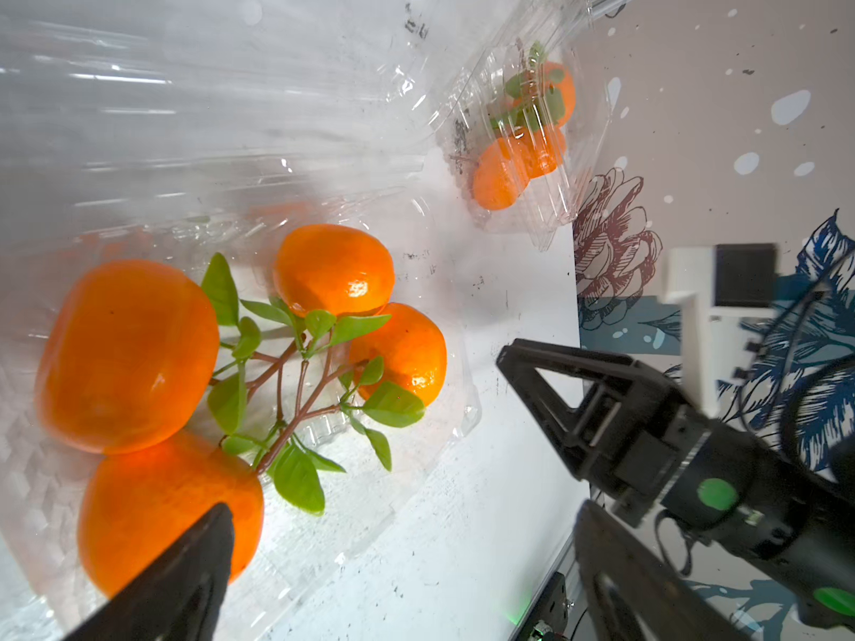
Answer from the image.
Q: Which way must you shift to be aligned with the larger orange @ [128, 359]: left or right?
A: Pretty sure it's left.
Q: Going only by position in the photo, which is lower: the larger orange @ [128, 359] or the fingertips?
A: The fingertips are lower in the photo.
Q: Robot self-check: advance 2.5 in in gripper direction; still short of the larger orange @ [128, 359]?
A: no
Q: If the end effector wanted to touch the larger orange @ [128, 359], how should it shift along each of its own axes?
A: It's 3.2 in to the left, 1.1 in up and 1.0 in forward in the gripper's frame.
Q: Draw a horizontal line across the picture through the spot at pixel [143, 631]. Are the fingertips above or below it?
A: The fingertips appear above the spot at pixel [143, 631] in the picture.
